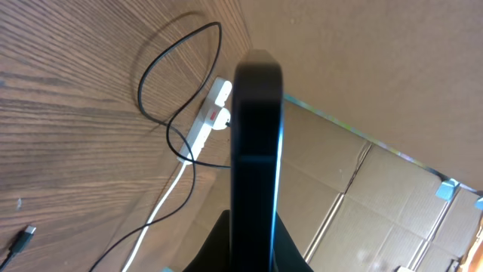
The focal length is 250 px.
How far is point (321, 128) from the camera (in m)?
0.91
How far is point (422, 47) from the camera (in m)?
0.36
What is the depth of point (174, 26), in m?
0.33
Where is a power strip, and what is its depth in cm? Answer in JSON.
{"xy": [213, 115], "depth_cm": 51.2}
